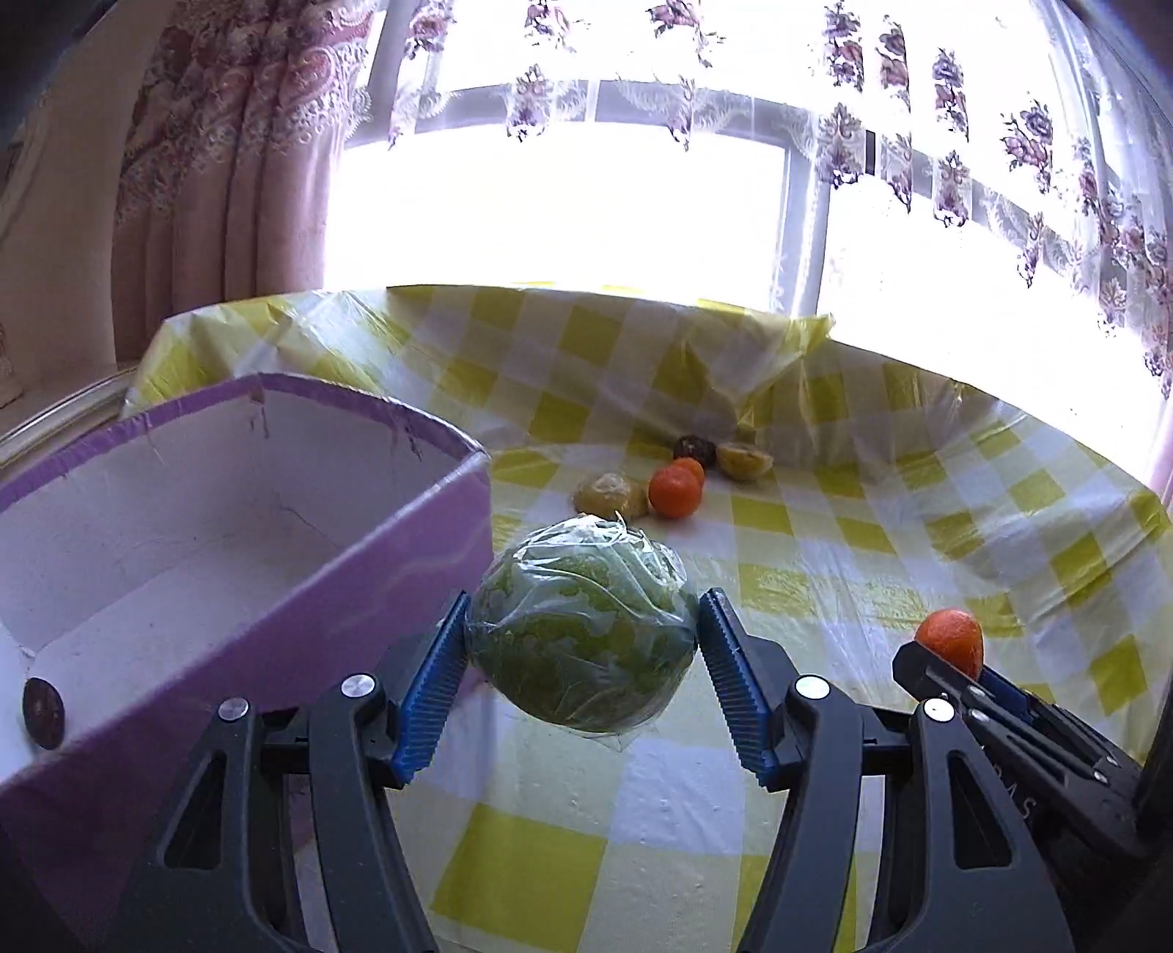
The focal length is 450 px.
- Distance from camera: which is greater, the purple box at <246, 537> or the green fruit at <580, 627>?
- The purple box.
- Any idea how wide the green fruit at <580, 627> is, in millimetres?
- 52 millimetres.
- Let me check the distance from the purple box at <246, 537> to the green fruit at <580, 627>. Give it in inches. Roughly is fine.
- 13 inches.
